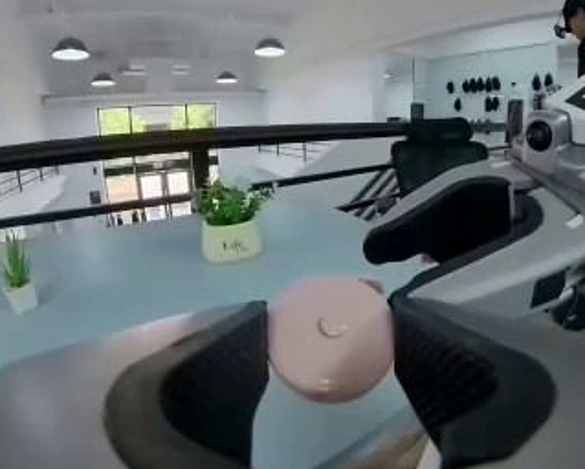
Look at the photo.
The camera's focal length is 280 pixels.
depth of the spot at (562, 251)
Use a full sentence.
In this image, the depth of the spot at (562, 251) is roughly 8.7 centimeters.
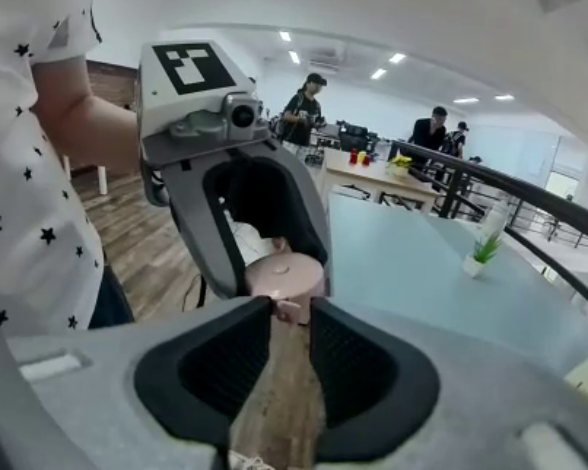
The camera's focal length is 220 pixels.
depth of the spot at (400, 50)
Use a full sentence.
In this image, the depth of the spot at (400, 50) is roughly 199.6 centimeters.
